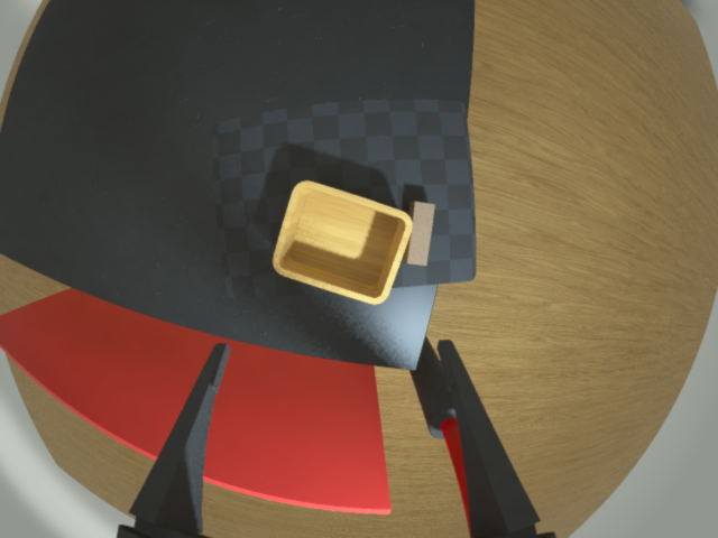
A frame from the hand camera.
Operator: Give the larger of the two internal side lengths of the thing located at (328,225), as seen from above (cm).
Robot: 14.6
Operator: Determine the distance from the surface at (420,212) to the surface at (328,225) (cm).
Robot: 14.0
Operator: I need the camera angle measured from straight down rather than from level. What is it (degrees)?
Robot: 11
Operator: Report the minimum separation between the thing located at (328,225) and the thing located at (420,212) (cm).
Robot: 0.8
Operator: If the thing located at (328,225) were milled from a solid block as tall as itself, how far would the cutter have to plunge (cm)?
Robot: 6.8
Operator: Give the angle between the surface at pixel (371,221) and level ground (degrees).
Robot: 0
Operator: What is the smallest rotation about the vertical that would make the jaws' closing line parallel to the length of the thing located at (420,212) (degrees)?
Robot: 82
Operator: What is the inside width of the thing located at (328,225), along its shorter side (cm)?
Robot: 11.3
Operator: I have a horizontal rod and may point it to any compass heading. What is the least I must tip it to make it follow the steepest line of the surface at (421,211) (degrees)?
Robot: 0
